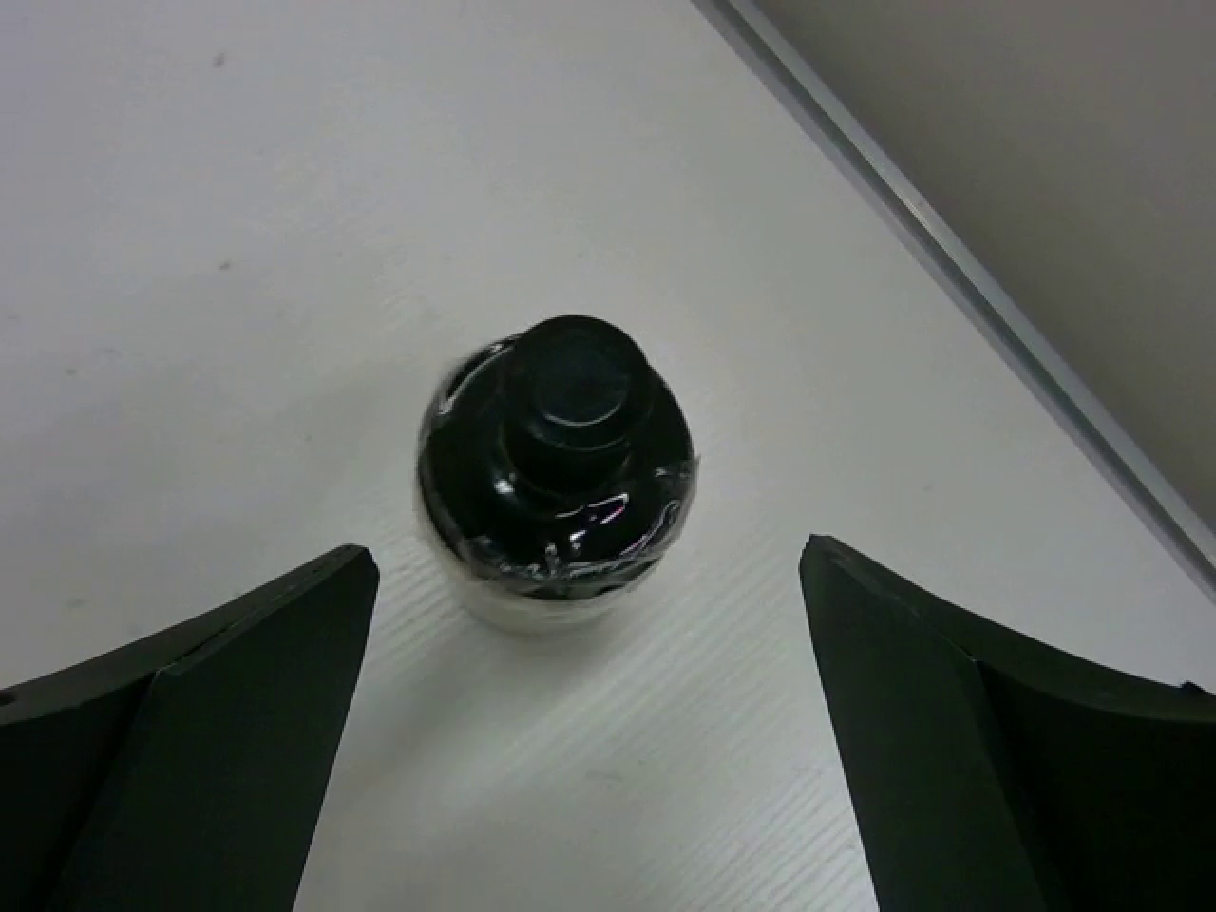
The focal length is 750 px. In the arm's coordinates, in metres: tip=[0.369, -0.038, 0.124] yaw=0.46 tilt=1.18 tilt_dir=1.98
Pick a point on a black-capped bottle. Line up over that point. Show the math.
Black-capped bottle: at (570, 409)
Spot straight below the gripper: (586, 559)
Gap right in the image: about -0.005 m
Gap up in the image: about 0.018 m
Image right, in the arm's axes = (cos(yaw), sin(yaw)) = (cos(0.46), sin(0.46)) = (0.896, 0.444)
Image up, in the arm's axes = (-sin(yaw), cos(yaw)) = (-0.444, 0.896)
Move = gap right * image right + gap up * image up = -0.005 * (0.896, 0.444) + 0.018 * (-0.444, 0.896) = (-0.012, 0.014) m
Goal = tip + move = (0.369, -0.038) + (-0.012, 0.014) = (0.357, -0.024) m
Distance to move = sqrt((-0.012)^2 + 0.014^2) = 0.018 m
Lined up already (within 0.02 m)? 0.018 < 0.02, so yes
